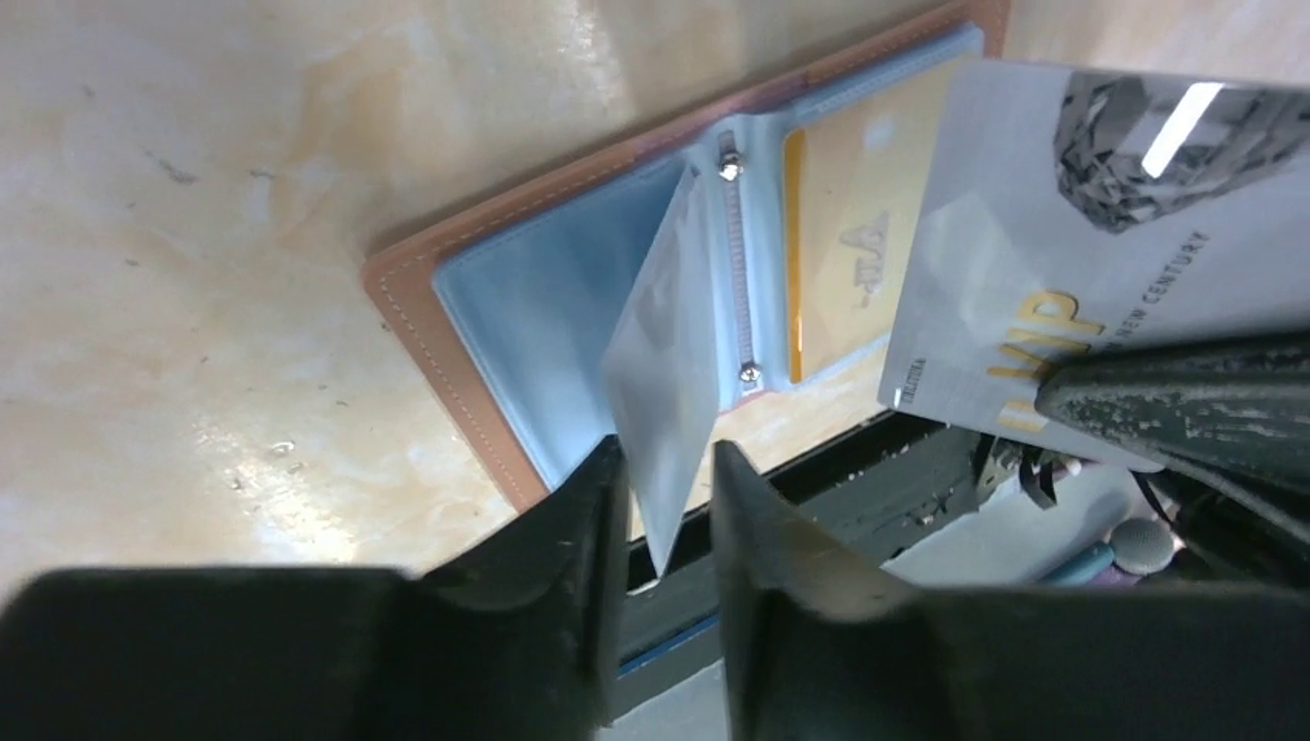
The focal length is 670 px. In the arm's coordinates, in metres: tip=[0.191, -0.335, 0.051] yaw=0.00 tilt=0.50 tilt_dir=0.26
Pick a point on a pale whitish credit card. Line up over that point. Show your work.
Pale whitish credit card: pixel (1111, 232)
Going straight down, the gripper lands at: (606, 369)
Offset right in the image ≈ 0.042 m
Offset up in the image ≈ 0.070 m
Image right, in the arm's axes = (cos(yaw), sin(yaw)) = (cos(0.00), sin(0.00)) = (1.000, 0.000)
Image up, in the arm's axes = (-sin(yaw), cos(yaw)) = (0.000, 1.000)
Move = offset right · image right + offset up · image up = 0.042 · (1.000, 0.000) + 0.070 · (0.000, 1.000) = (0.042, 0.070) m
Target = tip + move = (0.191, -0.335) + (0.042, 0.070) = (0.233, -0.265) m
Distance to move = √(0.042² + 0.070²) = 0.082 m
Lined up before moving (within 0.02 m)? 0.082 ≥ 0.02, so no
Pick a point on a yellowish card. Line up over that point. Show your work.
Yellowish card: pixel (858, 158)
Going straight down, the gripper lands at: (606, 369)
Offset right in the image ≈ 0.068 m
Offset up in the image ≈ 0.043 m
Image right, in the arm's axes = (cos(yaw), sin(yaw)) = (cos(0.00), sin(0.00)) = (1.000, 0.000)
Image up, in the arm's axes = (-sin(yaw), cos(yaw)) = (0.000, 1.000)
Move = offset right · image right + offset up · image up = 0.068 · (1.000, 0.000) + 0.043 · (0.000, 1.000) = (0.068, 0.043) m
Target = tip + move = (0.191, -0.335) + (0.068, 0.043) = (0.259, -0.292) m
Distance to move = √(0.068² + 0.043²) = 0.080 m
Lined up before moving (within 0.02 m)? 0.080 ≥ 0.02, so no
